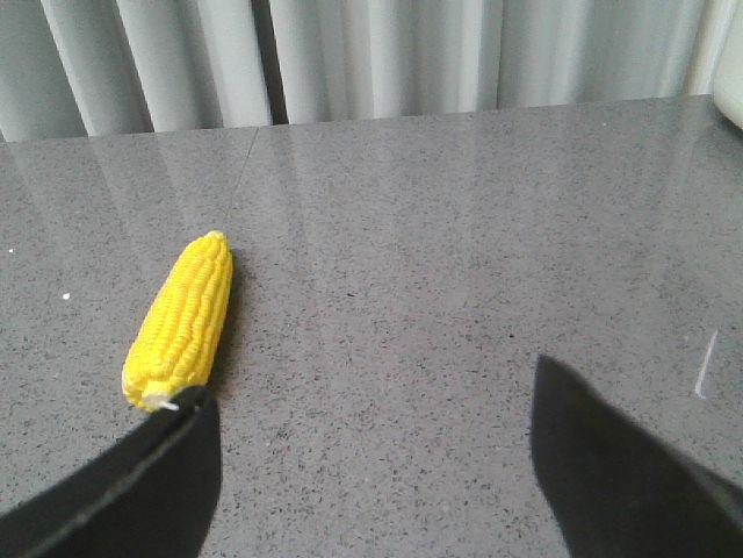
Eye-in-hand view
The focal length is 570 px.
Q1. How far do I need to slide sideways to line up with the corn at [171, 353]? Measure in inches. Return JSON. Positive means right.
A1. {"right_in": -4.7}

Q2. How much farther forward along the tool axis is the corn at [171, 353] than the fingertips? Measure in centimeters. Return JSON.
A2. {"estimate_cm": 19.9}

